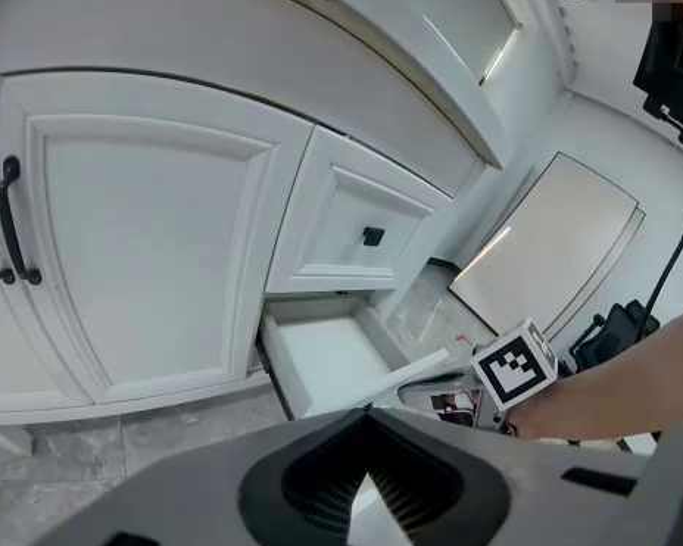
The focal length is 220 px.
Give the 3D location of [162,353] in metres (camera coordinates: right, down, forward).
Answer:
(-0.279, 0.115, 0.283)

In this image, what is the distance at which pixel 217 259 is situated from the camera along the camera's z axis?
255 mm

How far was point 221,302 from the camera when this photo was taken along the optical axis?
0.292 meters

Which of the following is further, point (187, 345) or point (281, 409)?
point (281, 409)

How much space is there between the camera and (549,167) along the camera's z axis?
1.627 meters

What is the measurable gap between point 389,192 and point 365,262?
0.435 ft

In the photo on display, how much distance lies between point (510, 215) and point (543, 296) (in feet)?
2.826

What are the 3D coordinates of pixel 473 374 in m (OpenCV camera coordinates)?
(0.157, 0.119, 0.220)

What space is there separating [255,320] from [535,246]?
7.581ft

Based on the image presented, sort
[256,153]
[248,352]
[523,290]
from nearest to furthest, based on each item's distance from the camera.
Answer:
[256,153], [248,352], [523,290]

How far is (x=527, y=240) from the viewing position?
5.481ft

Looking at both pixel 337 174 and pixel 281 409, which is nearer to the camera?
pixel 337 174

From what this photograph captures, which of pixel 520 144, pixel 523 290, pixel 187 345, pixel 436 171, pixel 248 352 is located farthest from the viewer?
pixel 520 144

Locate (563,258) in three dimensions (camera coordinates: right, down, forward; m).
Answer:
(1.923, -0.195, 1.421)

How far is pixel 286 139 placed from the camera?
21.0cm

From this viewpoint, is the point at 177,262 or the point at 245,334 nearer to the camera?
the point at 177,262

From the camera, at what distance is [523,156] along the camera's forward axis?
2050mm

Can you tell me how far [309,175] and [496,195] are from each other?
2.909 metres

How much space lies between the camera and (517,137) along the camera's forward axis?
1837mm

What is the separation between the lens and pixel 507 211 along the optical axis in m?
2.233

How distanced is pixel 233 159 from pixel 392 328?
1.122 metres

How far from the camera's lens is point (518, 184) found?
2.131 metres

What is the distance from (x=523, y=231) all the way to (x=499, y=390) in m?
2.256
